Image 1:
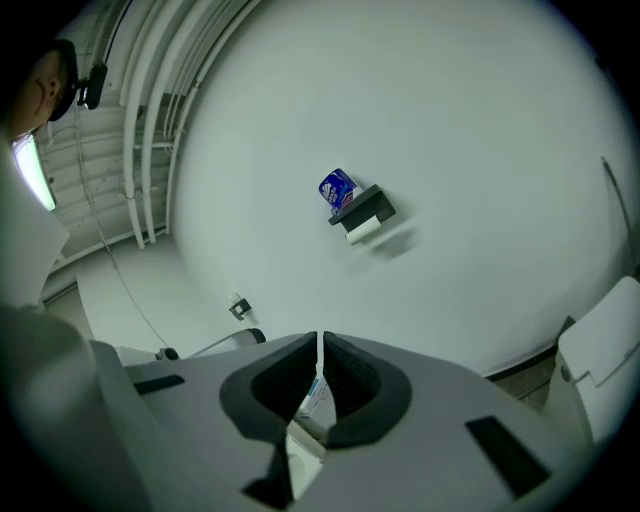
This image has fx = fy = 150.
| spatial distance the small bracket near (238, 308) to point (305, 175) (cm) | 107.3 |
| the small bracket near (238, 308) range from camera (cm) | 107.5 |
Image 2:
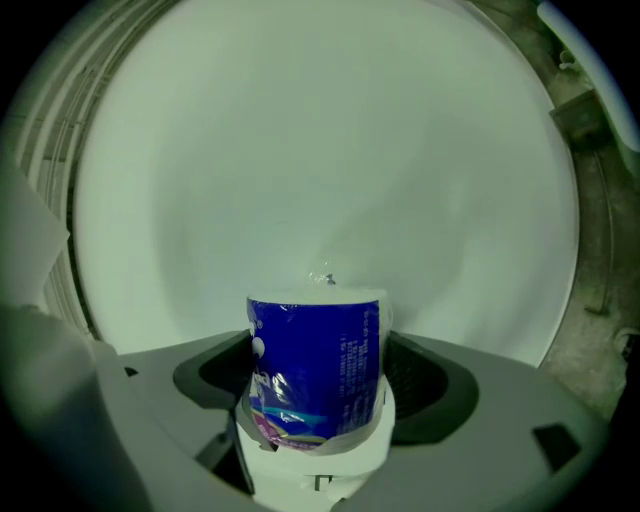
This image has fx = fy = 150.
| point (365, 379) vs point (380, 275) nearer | point (365, 379) |
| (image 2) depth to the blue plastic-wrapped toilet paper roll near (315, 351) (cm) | 5.3 |
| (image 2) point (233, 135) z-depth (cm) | 13.4 |
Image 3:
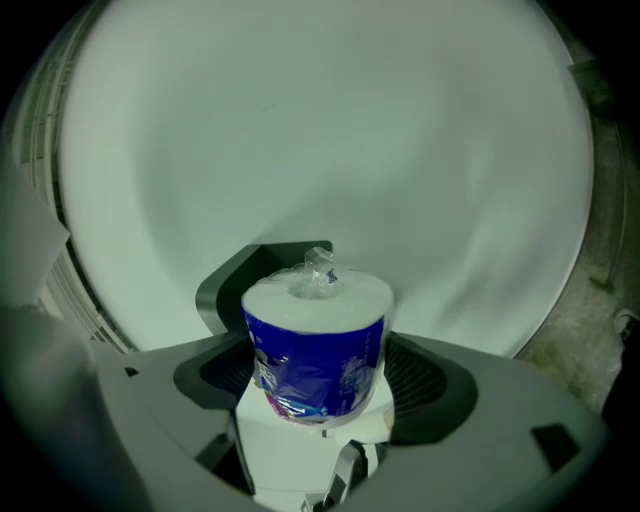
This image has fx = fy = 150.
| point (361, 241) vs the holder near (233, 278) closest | holder near (233, 278) |
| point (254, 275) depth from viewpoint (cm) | 13.6 |
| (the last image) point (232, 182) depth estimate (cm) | 13.7 |
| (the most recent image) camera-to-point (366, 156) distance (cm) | 12.0 |
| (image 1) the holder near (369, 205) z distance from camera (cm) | 45.3 |
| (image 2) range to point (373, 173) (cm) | 13.6 |
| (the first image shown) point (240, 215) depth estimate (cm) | 76.5 |
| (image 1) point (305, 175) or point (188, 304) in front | point (305, 175) |
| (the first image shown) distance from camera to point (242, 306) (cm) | 107.0 |
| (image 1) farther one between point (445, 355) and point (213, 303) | point (213, 303) |
